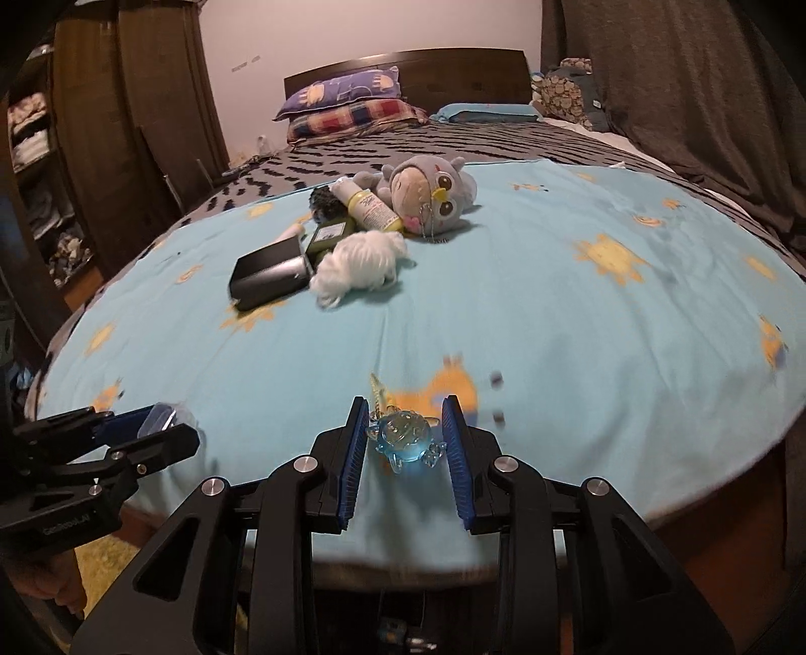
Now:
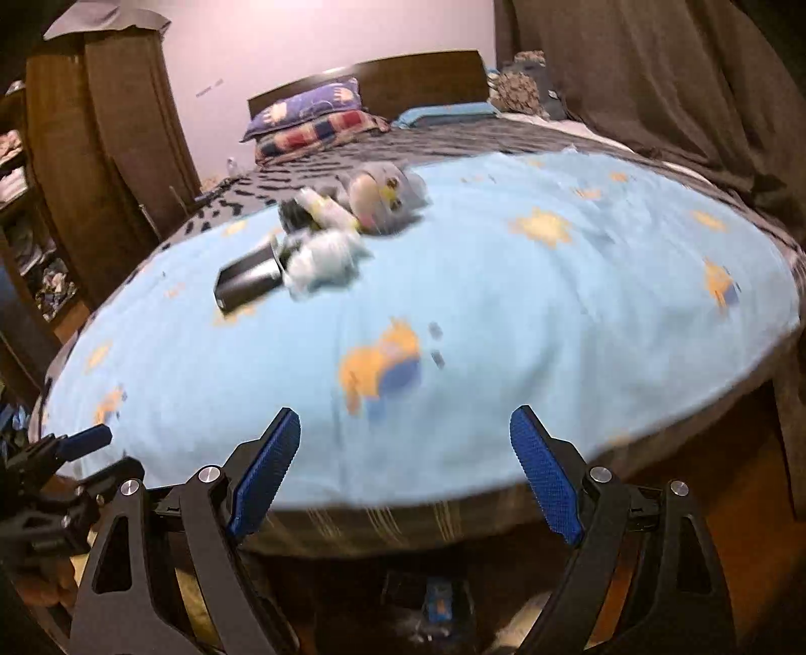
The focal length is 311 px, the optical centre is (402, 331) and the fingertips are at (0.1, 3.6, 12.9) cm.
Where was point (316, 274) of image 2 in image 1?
[349, 280]
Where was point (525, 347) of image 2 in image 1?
[594, 410]
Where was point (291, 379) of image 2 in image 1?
[316, 409]
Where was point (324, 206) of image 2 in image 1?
[362, 199]
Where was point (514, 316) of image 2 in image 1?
[583, 368]
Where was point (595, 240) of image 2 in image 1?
[665, 282]
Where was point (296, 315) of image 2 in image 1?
[323, 328]
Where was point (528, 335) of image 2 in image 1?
[597, 395]
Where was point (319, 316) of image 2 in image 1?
[351, 335]
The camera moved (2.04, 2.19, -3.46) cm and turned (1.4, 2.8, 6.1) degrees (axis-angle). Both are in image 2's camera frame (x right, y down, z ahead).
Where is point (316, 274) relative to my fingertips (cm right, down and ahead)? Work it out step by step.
Same point in image 1: (349, 280)
Lens distortion: too large to triangulate
Estimated depth ~ 23.4 cm
Right of the camera ~ -6.7 cm
Down from the camera ~ -4.5 cm
From the fingertips = (right, down, depth) - fingertips = (-6.7, -4.5, 23.4) - (0.1, 3.6, 12.9) = (-6.8, -8.1, 10.5) cm
Between the fingers? no
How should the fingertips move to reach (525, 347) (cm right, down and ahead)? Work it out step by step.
Same point in image 1: (594, 410)
Lens distortion: too large to triangulate
Estimated depth ~ 15.9 cm
Right of the camera ~ 6.7 cm
Down from the camera ~ 0.9 cm
From the fingertips = (right, down, depth) - fingertips = (6.7, 0.9, 15.9) - (0.1, 3.6, 12.9) = (6.6, -2.7, 3.0) cm
Between the fingers? no
